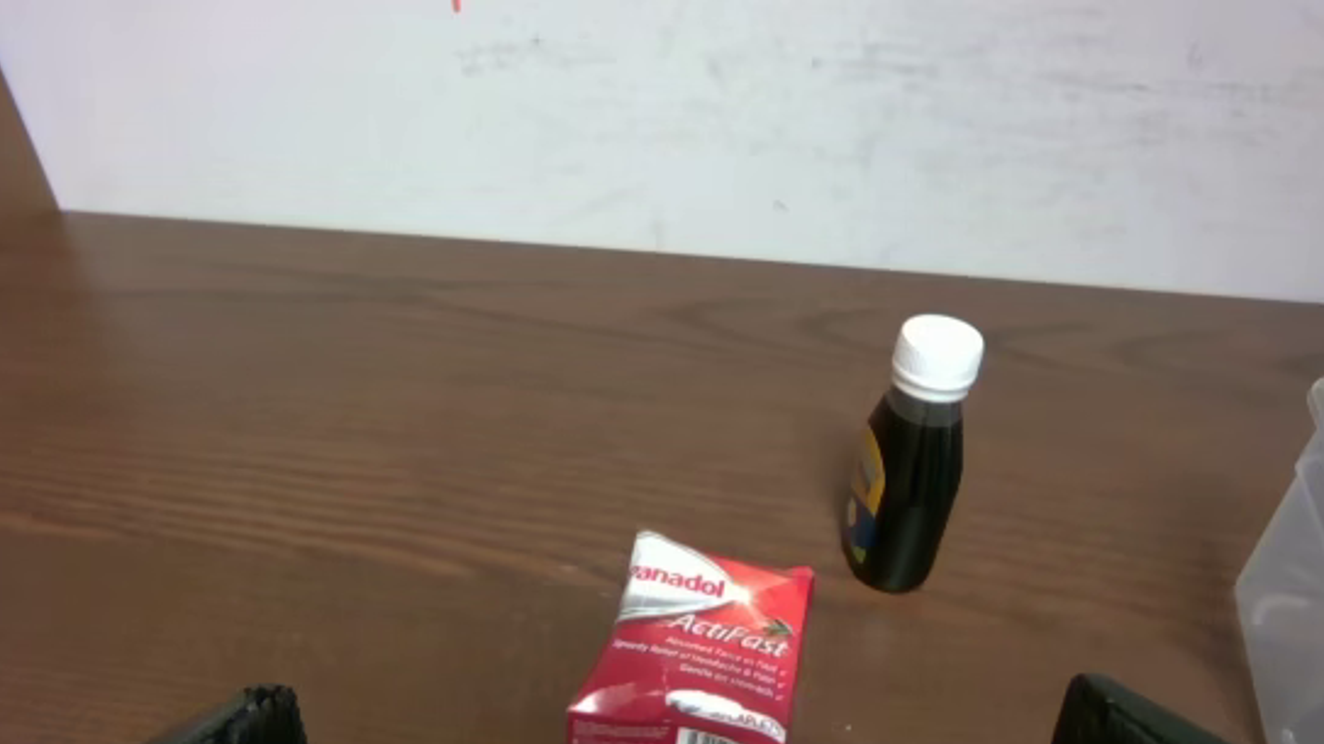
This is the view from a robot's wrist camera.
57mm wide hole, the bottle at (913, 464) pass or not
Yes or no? Yes
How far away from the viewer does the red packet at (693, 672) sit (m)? Around 0.249m
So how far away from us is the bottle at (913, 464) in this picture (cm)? Around 28.9cm
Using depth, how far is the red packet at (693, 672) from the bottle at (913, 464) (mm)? Around 111mm
